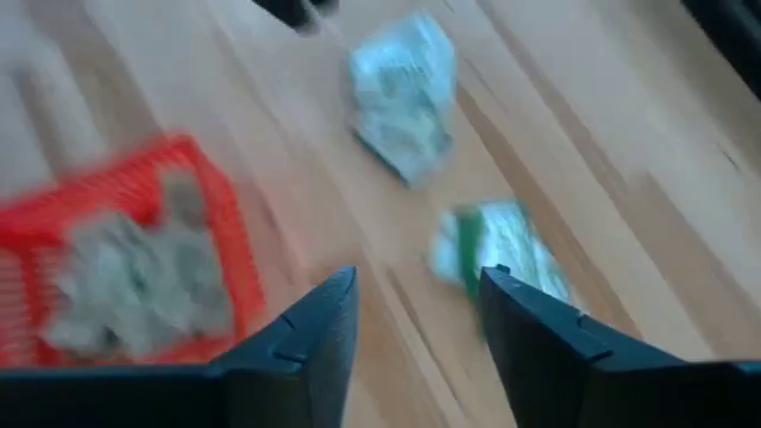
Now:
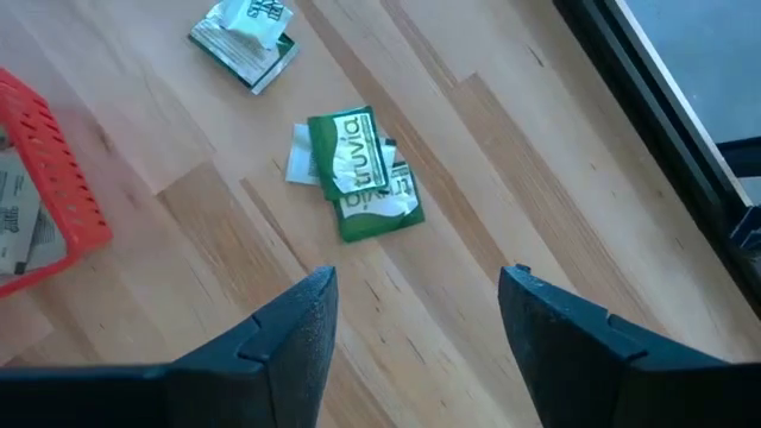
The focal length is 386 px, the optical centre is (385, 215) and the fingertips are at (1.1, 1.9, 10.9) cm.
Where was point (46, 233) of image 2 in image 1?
[220, 303]
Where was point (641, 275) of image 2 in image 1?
out of view
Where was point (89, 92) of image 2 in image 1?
[264, 174]
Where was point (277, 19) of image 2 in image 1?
[434, 119]
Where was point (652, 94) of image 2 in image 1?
out of view
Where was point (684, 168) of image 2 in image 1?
out of view
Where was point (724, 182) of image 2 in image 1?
out of view
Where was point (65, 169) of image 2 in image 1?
[240, 248]
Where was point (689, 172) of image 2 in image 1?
out of view
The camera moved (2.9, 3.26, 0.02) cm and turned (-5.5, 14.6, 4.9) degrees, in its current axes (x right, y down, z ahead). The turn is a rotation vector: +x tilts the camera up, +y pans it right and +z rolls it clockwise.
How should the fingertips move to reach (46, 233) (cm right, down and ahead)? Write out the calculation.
Match in image 1: (220, 303)
Lens distortion: small
With the camera's turn undone = (220, 303) rotated by (5.5, -14.6, -4.9) degrees = (100, 295)
Disparity in y = 295 - 233 = 62 px
Pixels from centre = 295 - 215 = 80 px
Depth = (focal length * move down - pixels from centre * move ahead) / disparity = (386 * 3.26 - 80 * 0.02) / 62 = (1258.36 - 1.6) / 62 = 1256.76 / 62 = 20.3 cm
Right of the camera ~ -18.1 cm
Down from the camera ~ 1.0 cm
From the fingertips = (right, down, depth) - fingertips = (-18.1, 1.0, 20.3) - (1.1, 1.9, 10.9) = (-19.2, -0.9, 9.4) cm
Would the fingertips close on that exact spot? no
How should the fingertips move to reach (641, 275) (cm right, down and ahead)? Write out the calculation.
Match in image 1: out of view, so can't triangulate
Depth ~ 25.8 cm
Right of the camera ~ 17.3 cm
Down from the camera ~ 4.1 cm
From the fingertips = (right, down, depth) - fingertips = (17.3, 4.1, 25.8) - (1.1, 1.9, 10.9) = (16.2, 2.2, 14.9) cm
Would the fingertips close on that exact spot? no
